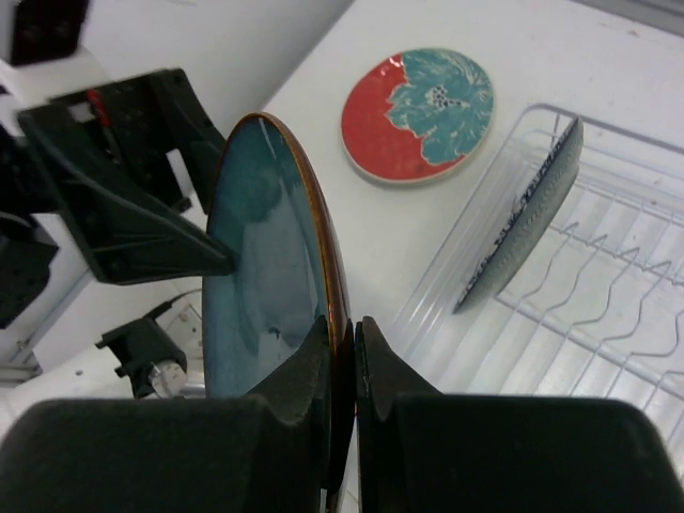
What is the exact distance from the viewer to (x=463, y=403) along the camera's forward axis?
3.5 centimetres

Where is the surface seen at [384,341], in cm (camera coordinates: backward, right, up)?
(-11.6, 1.0, -2.3)

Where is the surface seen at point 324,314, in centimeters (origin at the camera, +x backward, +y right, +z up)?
(-13.2, -0.7, -1.7)

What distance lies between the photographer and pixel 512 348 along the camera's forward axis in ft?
1.58

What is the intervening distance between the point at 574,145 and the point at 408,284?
10.60 inches

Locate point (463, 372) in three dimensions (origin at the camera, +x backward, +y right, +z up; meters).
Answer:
(-0.493, 0.136, -0.133)

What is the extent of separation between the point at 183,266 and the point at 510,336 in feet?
1.27

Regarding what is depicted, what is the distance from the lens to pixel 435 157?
1.807 ft

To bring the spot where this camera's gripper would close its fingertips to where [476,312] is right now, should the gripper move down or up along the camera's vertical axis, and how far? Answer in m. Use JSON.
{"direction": "down", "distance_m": 0.041}

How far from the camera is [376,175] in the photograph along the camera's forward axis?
0.56m

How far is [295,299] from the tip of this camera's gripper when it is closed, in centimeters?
3.4

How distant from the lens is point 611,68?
20.97 inches

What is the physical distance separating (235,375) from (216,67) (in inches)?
23.94

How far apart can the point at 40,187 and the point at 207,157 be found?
0.355 ft

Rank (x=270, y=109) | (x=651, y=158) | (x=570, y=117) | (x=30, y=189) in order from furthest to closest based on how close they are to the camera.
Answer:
(x=270, y=109)
(x=570, y=117)
(x=651, y=158)
(x=30, y=189)

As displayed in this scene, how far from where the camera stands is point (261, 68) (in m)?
0.74

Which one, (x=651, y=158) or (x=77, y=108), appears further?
(x=651, y=158)

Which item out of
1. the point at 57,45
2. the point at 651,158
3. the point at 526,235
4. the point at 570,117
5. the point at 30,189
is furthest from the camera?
the point at 570,117

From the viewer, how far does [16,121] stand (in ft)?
0.66

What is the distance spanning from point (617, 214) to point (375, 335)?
48.1 centimetres

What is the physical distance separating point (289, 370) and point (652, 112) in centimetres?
59.3

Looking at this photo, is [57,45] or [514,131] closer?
[57,45]

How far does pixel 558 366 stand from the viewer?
1.513 feet

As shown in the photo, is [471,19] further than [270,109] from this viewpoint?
No

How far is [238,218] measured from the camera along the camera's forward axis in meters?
0.22

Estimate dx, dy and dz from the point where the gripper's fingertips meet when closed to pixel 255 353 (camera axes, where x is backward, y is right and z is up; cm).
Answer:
(-6.1, -4.4, -2.4)

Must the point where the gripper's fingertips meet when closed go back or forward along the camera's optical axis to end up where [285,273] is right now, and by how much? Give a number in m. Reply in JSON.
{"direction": "forward", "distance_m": 0.035}
